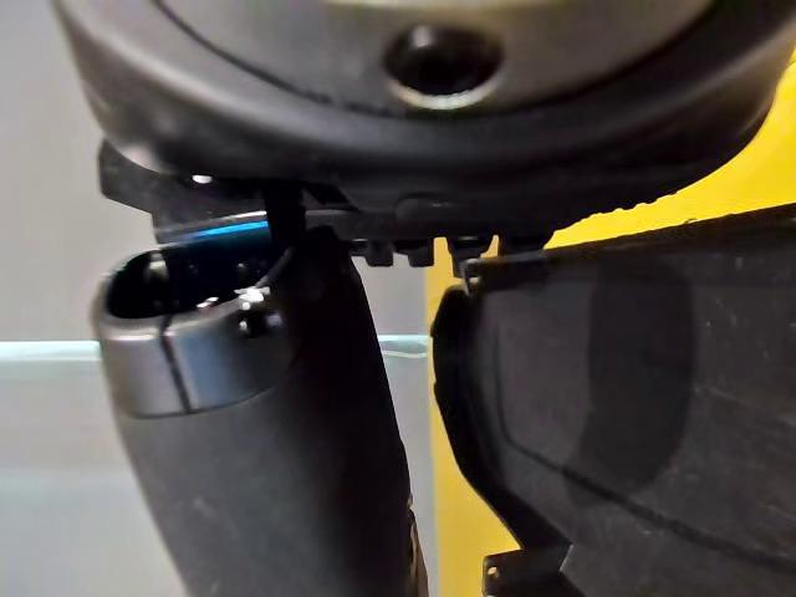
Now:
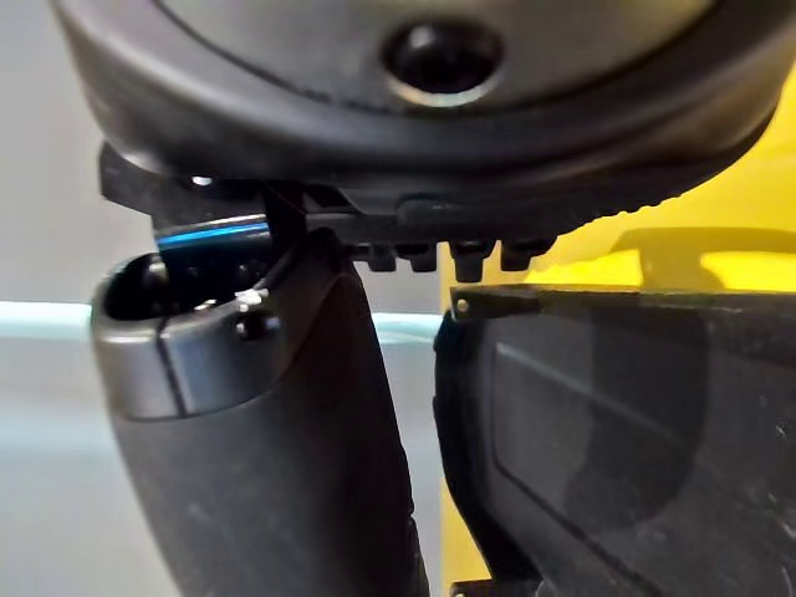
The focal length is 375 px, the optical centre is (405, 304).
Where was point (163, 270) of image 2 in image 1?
on the gripper
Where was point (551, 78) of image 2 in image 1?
on the gripper
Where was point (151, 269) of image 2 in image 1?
on the gripper
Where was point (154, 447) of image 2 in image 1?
on the gripper
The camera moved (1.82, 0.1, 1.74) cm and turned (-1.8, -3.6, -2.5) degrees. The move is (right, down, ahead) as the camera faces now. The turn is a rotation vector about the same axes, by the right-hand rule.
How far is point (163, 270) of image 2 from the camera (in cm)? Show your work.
In image 1: it moves with the camera, so can't triangulate
Estimated depth ≈ 6.0 cm
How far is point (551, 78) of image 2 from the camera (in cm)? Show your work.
In image 1: it moves with the camera, so can't triangulate
Estimated depth ≈ 4.6 cm
